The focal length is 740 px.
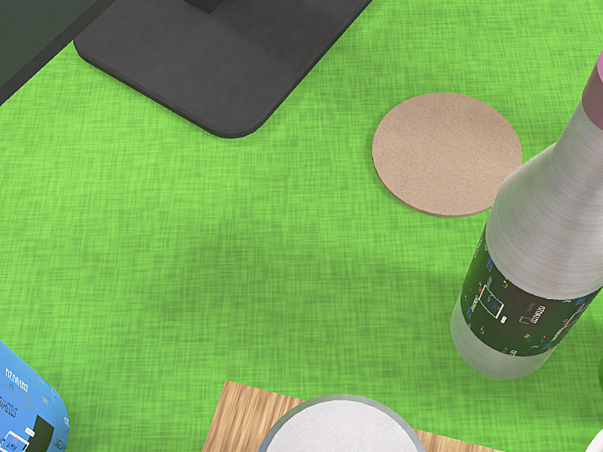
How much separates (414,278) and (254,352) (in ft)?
0.355

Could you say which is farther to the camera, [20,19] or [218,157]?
[218,157]

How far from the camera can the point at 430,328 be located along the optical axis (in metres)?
0.444

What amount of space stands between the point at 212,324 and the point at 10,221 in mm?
157

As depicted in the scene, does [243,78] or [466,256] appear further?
[243,78]

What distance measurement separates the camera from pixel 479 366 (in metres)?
0.423

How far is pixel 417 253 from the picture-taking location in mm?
468

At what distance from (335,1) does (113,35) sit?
16.8 cm

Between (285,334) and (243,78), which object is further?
(243,78)

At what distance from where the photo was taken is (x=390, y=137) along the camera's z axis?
1.663ft

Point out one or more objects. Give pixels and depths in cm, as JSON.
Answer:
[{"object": "coaster", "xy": [445, 154], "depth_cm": 49.9}]

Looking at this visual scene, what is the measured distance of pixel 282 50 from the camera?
0.540 metres

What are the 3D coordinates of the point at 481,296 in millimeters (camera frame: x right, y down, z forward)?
(89, 35, 367)

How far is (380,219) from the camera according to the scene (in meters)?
0.481

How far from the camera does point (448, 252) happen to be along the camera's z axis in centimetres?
46.8

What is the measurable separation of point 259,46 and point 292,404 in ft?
0.862

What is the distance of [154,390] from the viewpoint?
431 millimetres

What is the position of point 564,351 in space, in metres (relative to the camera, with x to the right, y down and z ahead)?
(0.154, 0.073, 0.434)
